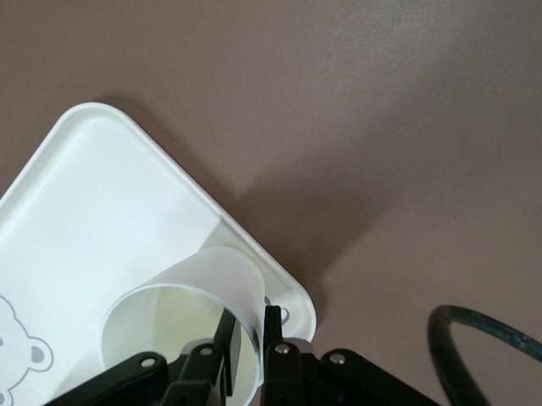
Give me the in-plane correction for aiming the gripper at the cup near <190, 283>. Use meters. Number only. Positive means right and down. -0.025, -0.027
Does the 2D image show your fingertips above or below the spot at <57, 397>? above
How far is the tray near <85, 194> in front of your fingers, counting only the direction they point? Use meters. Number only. 0.072
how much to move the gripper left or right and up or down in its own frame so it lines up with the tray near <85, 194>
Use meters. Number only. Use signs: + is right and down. -0.119, -0.059
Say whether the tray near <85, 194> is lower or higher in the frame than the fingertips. higher
